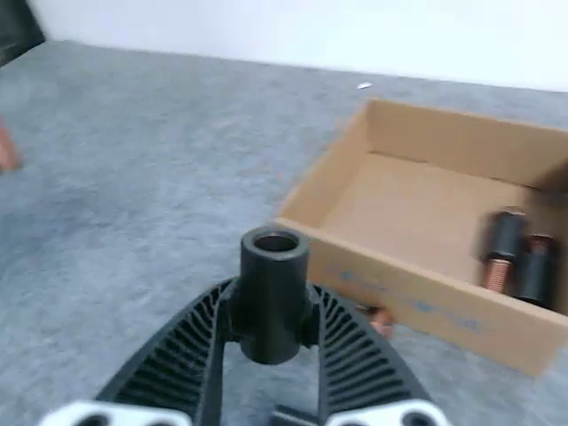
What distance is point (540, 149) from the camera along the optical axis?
0.899ft

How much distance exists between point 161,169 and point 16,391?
207mm

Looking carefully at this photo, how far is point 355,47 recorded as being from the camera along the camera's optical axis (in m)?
0.455

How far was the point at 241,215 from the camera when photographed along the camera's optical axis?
318 millimetres

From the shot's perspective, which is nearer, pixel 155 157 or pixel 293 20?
pixel 155 157

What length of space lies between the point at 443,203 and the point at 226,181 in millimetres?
179

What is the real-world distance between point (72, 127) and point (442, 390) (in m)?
0.450

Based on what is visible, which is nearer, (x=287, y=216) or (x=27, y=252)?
(x=287, y=216)

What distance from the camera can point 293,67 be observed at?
0.497 meters

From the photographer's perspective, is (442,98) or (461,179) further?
(442,98)

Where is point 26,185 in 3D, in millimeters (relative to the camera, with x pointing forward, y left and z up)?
(382, 255, 27)

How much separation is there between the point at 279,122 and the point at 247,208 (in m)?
0.127

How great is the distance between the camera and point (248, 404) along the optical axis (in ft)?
0.694

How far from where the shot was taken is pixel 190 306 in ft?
0.347

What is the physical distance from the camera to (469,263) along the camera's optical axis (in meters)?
0.256

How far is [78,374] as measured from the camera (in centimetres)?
23.5

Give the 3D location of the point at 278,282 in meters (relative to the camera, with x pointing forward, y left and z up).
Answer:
(0.105, 0.004, -0.018)

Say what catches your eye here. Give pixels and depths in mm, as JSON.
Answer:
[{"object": "box", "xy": [417, 297], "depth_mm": 209}, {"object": "black sleeve", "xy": [268, 286], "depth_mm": 106}]
